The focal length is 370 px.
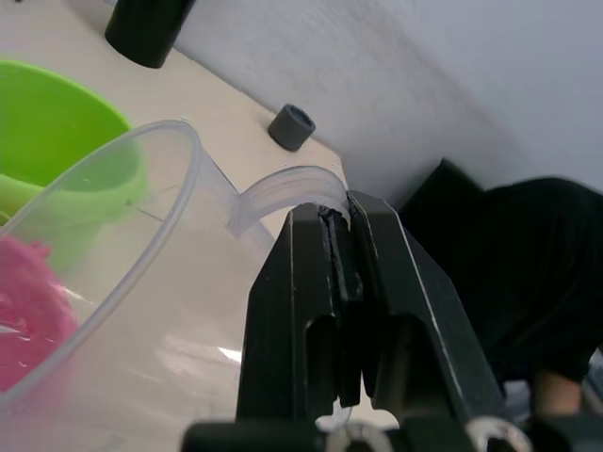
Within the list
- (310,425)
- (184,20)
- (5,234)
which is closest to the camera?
(310,425)

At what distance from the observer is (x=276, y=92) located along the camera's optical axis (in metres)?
0.65

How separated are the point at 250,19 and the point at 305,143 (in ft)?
0.73

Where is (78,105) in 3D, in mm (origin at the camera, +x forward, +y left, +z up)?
(219, 134, 70)

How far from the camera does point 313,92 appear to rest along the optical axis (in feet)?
2.19

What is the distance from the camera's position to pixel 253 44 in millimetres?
598

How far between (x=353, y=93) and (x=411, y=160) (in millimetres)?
210

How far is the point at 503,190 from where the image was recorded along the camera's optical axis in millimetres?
785

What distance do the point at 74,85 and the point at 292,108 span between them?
41.8 cm

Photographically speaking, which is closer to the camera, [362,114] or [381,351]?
[381,351]

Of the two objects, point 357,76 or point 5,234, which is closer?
point 5,234

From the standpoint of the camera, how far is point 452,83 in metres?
0.70

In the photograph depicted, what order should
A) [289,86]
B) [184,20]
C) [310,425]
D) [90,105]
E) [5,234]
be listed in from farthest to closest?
[289,86] > [184,20] > [90,105] > [5,234] > [310,425]

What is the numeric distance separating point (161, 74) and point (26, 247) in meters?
0.39

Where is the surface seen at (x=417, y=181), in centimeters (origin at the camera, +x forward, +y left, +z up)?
(83.0, -26.0, 9.4)

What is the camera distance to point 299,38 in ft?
1.97

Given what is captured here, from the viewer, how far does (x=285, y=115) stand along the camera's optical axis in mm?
585

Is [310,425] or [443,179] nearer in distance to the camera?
[310,425]

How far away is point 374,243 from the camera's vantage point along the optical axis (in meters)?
0.07

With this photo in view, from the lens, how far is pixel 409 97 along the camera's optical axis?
706mm

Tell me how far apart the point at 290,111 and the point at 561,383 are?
2.713 feet

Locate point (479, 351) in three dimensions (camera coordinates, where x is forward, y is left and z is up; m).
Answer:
(0.062, -0.030, -0.022)

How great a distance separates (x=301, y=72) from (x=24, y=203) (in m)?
0.55
